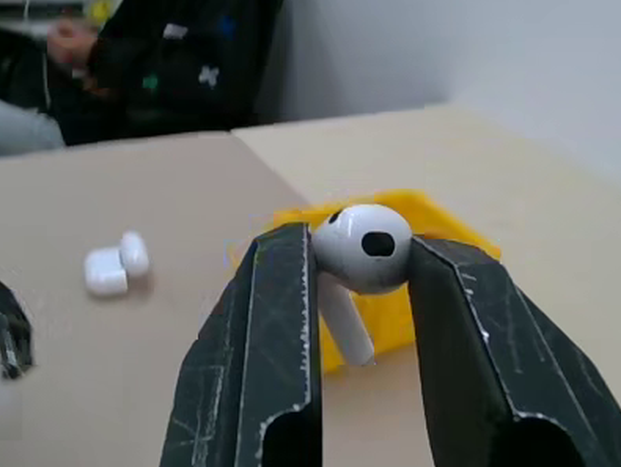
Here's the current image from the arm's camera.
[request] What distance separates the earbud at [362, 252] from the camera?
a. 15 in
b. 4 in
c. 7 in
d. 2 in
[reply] b
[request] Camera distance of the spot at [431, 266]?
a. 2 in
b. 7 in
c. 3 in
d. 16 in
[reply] c
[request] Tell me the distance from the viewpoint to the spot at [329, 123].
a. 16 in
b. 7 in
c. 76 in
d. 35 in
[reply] d
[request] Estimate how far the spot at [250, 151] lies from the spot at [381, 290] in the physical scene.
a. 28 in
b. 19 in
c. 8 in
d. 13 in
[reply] a
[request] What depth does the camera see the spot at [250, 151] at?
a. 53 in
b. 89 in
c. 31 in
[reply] c
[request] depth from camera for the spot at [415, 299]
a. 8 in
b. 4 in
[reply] b
